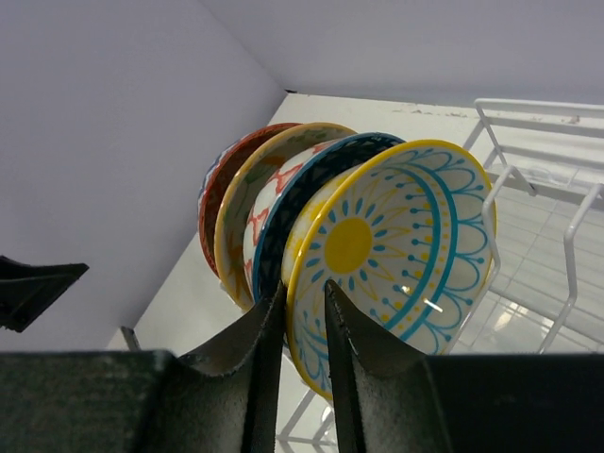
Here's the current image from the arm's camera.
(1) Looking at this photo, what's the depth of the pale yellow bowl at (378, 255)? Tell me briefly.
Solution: About 20.5 centimetres.
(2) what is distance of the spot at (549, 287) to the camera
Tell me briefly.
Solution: Depth: 37.4 centimetres.
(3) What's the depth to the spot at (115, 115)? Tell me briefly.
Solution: It's about 77.3 centimetres away.
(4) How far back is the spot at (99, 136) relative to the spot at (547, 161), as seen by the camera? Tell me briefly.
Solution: 33.5 centimetres farther.
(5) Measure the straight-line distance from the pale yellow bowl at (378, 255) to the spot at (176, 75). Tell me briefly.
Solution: It's about 78.5 centimetres.
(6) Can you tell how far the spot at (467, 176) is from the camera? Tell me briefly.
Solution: It's about 16.8 centimetres away.
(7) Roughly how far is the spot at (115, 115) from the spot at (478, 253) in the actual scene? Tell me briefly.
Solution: Around 80.6 centimetres.
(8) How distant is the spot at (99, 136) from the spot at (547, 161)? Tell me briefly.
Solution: It comes to 80.3 centimetres.
